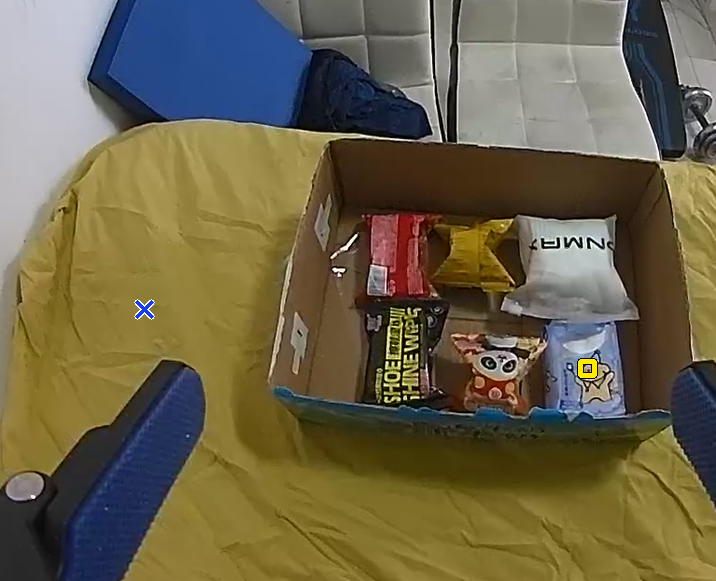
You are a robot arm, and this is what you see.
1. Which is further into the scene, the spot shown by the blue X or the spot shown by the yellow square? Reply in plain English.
the spot shown by the blue X
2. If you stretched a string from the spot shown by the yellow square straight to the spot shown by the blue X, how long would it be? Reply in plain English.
~0.437 m
